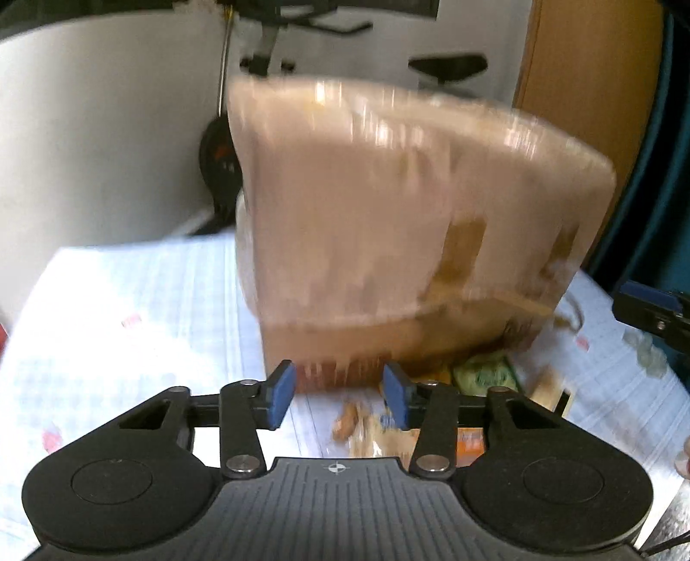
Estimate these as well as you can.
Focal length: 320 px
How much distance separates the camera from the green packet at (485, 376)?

295 millimeters

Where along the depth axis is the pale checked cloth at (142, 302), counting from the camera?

336 millimeters

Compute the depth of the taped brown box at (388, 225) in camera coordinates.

169 millimeters

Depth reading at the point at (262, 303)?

187 millimeters

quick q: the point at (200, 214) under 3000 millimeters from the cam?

yes

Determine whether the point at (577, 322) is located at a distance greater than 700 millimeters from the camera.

no

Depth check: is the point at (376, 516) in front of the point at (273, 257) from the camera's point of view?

yes

